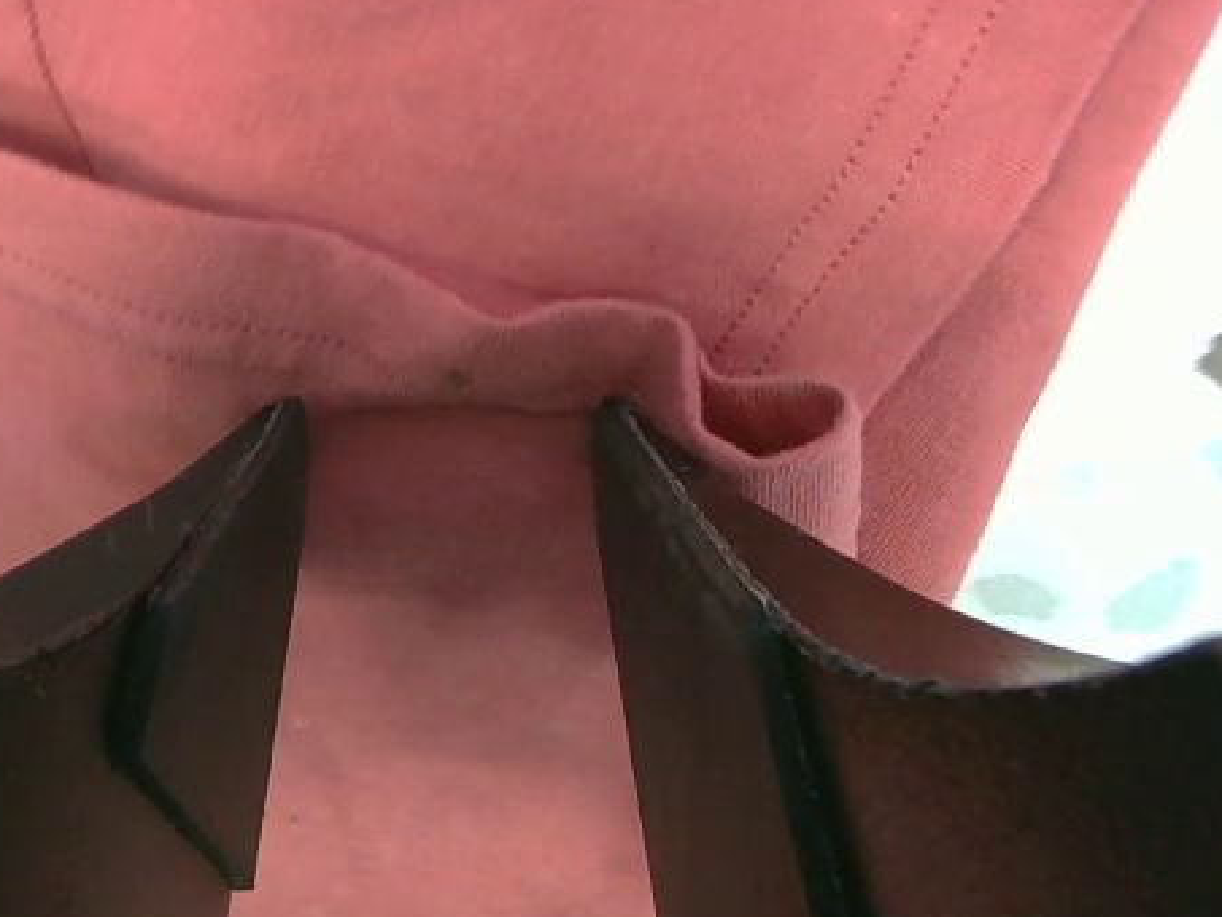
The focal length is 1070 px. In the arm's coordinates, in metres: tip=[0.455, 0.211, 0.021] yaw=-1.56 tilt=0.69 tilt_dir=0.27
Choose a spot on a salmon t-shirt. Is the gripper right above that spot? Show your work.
Salmon t-shirt: pixel (106, 44)
Going straight down, the gripper lands at: (446, 432)
Offset right in the picture ~ -0.047 m
Offset up in the picture ~ 0.054 m
Picture right, in the arm's axes = (cos(yaw), sin(yaw)) = (cos(-1.56), sin(-1.56)) = (0.011, -1.000)
Picture up, in the arm's axes = (-sin(yaw), cos(yaw)) = (1.000, 0.011)
Move = offset right * picture right + offset up * picture up = -0.047 * (0.011, -1.000) + 0.054 * (1.000, 0.011) = (0.053, 0.048) m
Target = tip + move = (0.455, 0.211) + (0.053, 0.048) = (0.508, 0.259) m
Distance to move = sqrt(0.053**2 + 0.048**2) = 0.072 m
Lined up (within 0.02 m)? 0.072 >= 0.02, so no
